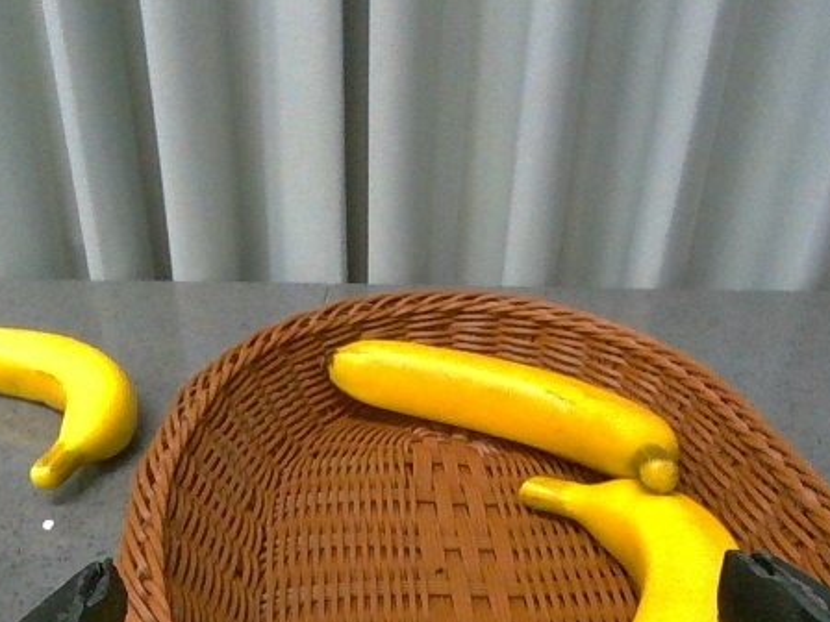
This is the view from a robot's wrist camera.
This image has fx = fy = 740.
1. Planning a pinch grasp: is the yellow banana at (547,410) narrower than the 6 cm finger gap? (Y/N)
Y
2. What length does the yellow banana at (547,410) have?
17.7 cm
